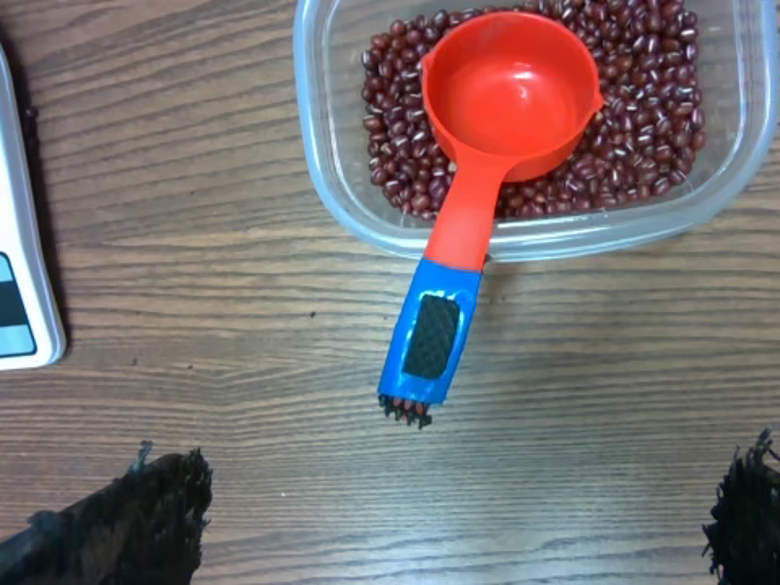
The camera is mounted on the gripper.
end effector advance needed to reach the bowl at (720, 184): 9.9 centimeters.
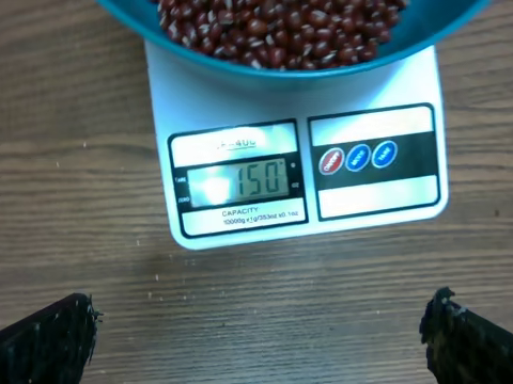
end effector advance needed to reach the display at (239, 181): 9.7 centimeters.
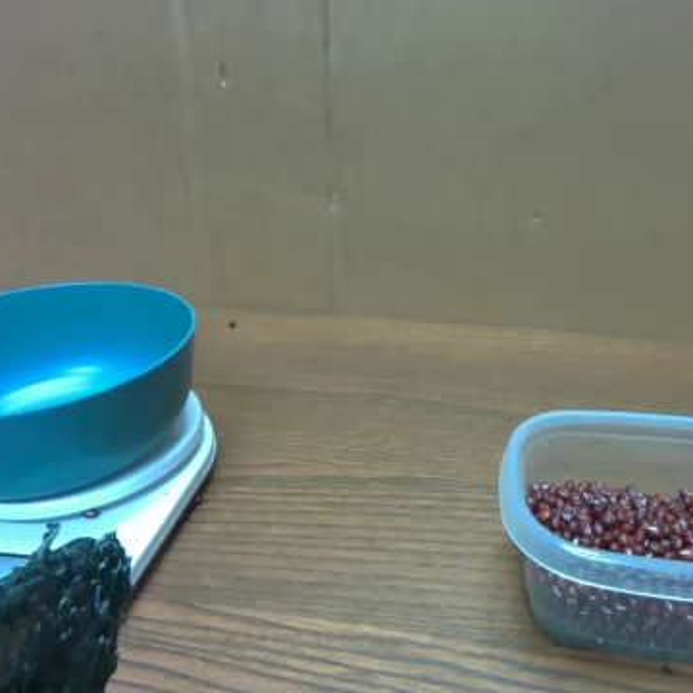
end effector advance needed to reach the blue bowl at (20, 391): 27.3 centimeters.
